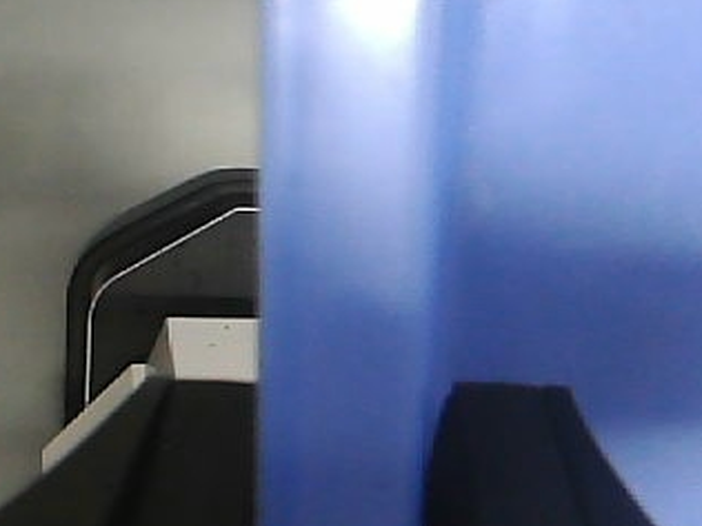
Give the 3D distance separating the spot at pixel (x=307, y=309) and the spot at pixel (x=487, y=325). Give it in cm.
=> 4.3 centimeters
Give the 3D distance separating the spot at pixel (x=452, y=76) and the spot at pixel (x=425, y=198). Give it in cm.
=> 2.4 centimeters
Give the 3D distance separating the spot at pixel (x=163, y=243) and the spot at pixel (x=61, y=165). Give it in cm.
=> 10.8 centimeters
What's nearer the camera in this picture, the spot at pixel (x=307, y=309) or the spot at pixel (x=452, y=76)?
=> The spot at pixel (x=307, y=309)
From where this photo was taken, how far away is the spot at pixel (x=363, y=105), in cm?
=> 9.2 centimeters
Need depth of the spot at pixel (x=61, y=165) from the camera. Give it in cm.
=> 92.4 centimeters
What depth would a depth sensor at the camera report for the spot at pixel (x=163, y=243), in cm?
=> 93.8 centimeters
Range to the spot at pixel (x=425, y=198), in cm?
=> 10.9 centimeters
